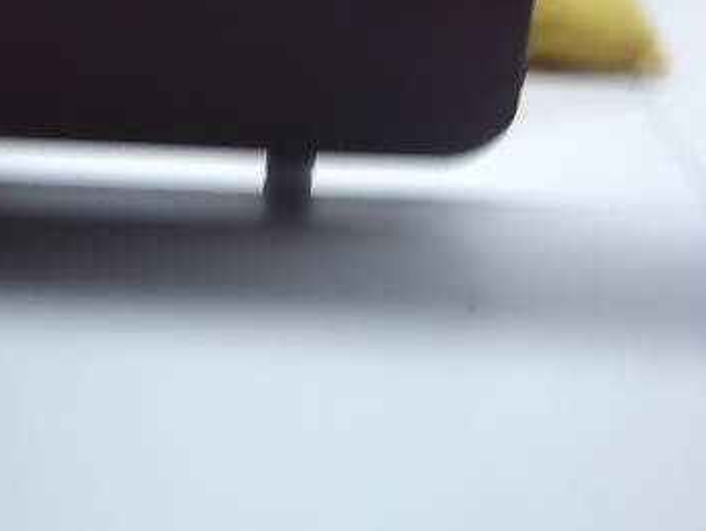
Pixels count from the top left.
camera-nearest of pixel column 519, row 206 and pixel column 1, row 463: Pixel column 1, row 463.
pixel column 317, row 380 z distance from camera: 317 mm.
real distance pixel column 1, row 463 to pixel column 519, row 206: 266 mm.
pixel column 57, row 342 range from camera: 332 mm.
